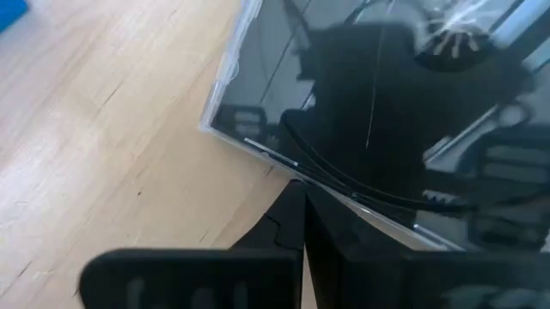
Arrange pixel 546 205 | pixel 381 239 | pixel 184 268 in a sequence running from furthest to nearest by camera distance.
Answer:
1. pixel 546 205
2. pixel 381 239
3. pixel 184 268

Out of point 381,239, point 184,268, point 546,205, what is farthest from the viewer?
point 546,205

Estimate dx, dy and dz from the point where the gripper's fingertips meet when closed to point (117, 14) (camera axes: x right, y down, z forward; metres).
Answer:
(-0.073, -0.074, 0.001)

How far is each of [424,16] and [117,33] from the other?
0.114 meters

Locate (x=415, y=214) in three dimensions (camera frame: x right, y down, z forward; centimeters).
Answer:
(4.7, 2.0, 9.2)

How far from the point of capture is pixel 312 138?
0.097m

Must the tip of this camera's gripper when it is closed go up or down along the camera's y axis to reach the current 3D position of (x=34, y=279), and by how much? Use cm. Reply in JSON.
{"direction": "down", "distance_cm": 2.7}

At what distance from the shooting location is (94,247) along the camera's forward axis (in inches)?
3.91

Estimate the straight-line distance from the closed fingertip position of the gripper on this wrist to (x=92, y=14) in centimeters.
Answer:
11.2

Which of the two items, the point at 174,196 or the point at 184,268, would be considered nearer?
the point at 184,268

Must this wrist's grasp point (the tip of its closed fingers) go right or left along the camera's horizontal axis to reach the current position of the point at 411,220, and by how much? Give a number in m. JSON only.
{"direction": "right", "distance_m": 0.035}

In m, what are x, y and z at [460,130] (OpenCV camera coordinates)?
(0.062, -0.008, 0.091)

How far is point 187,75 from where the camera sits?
0.342 feet

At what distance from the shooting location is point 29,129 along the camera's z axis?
107 mm

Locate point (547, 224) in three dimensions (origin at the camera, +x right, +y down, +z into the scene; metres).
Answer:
(0.086, 0.023, 0.087)

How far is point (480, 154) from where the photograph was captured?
0.090m

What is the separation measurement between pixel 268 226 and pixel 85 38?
0.106m

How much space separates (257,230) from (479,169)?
7.6 cm

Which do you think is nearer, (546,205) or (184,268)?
(184,268)

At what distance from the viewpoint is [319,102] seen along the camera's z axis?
0.321 ft

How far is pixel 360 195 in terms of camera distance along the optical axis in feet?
0.308

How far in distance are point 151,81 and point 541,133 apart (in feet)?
0.442

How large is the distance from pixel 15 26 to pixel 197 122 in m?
0.089

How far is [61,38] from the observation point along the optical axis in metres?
0.111

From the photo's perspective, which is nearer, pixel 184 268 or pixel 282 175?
pixel 184 268

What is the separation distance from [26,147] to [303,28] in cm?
11.5

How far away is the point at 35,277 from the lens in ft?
0.327
